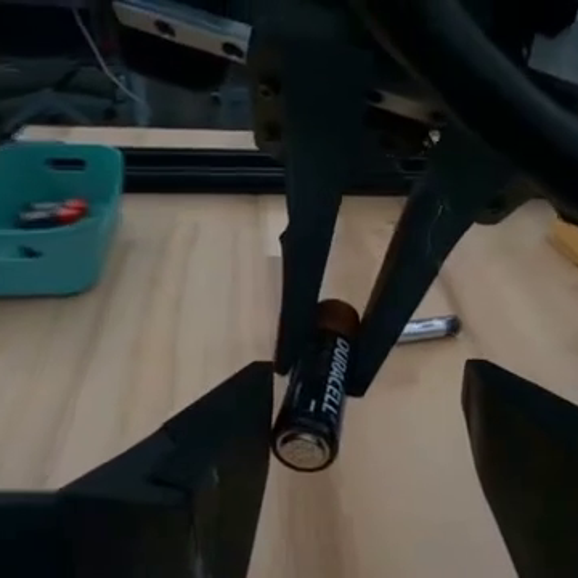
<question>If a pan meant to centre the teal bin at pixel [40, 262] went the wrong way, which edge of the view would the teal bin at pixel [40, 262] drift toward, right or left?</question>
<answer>left</answer>
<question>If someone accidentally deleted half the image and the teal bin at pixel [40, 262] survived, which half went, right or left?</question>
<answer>right</answer>
